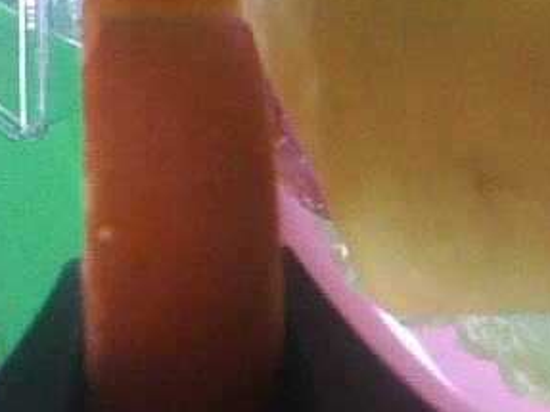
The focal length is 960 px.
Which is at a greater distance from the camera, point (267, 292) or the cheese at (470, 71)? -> The cheese at (470, 71)
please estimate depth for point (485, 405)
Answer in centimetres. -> 24.0 centimetres
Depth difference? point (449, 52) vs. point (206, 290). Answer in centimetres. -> 7.4 centimetres
